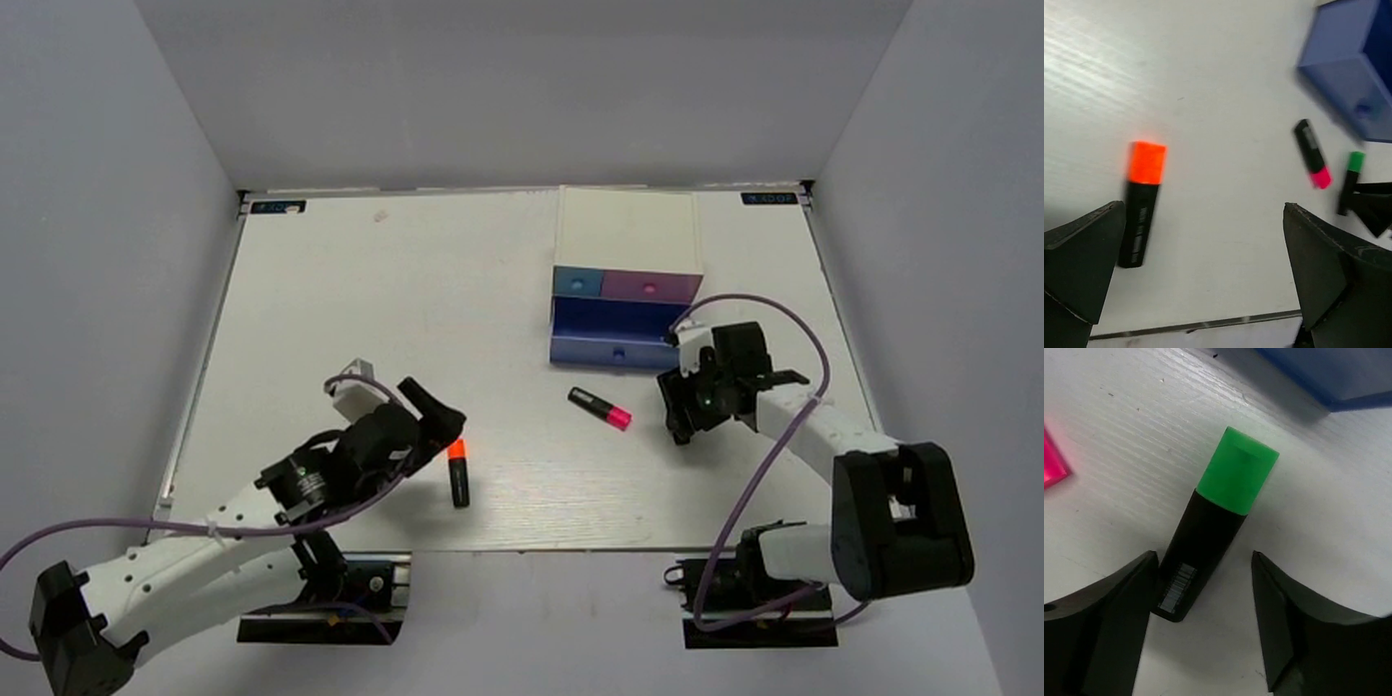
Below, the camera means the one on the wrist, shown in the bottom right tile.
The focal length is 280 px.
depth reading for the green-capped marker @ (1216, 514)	130mm
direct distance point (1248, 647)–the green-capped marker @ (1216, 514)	91mm
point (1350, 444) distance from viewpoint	131mm
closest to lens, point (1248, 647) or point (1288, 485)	Point (1288, 485)
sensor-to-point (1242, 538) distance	149mm
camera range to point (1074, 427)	136mm
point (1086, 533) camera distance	153mm
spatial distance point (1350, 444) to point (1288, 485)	33mm
